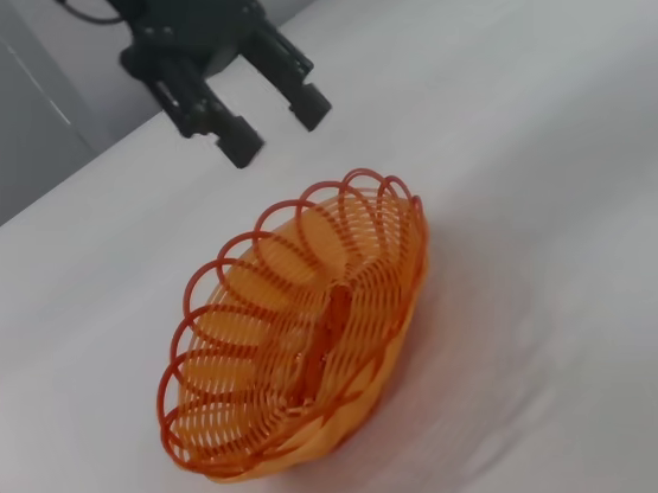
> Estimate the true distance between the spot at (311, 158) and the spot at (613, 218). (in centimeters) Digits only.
26.3
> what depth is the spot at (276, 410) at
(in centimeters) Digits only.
35.6
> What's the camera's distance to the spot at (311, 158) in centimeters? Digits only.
55.8
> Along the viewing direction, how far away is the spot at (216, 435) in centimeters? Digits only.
35.8
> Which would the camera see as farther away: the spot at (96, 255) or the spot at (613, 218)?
spot at (96, 255)
